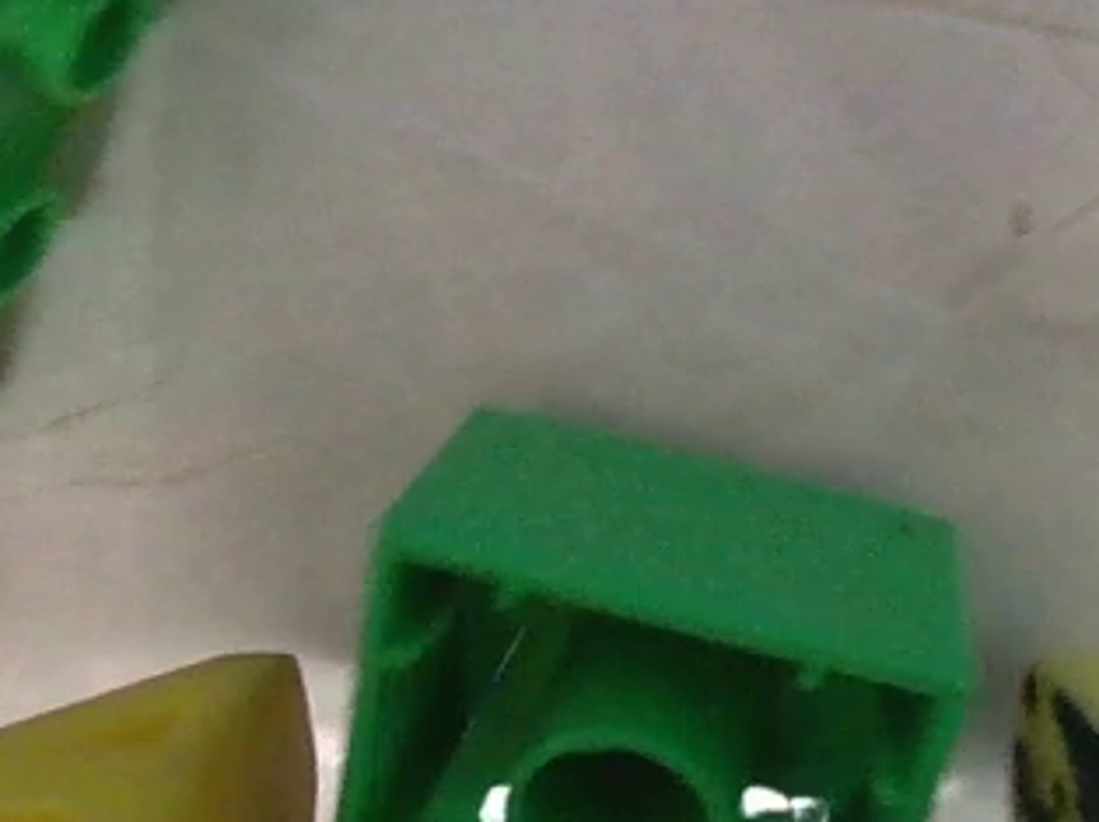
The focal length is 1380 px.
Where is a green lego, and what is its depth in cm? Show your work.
Pixel: (663, 704)
Endpoints: (353, 720), (928, 806)
Size in pixels = √((928 - 353)² + (806 - 720)²) = 581 px
Real size ≈ 3.1 cm
Depth = focal length · real size / size in pixels = 1380 · 3.1 / 581 = 7.4 cm
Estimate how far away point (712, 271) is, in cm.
9.0
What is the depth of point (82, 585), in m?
0.104
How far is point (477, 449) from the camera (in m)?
0.084
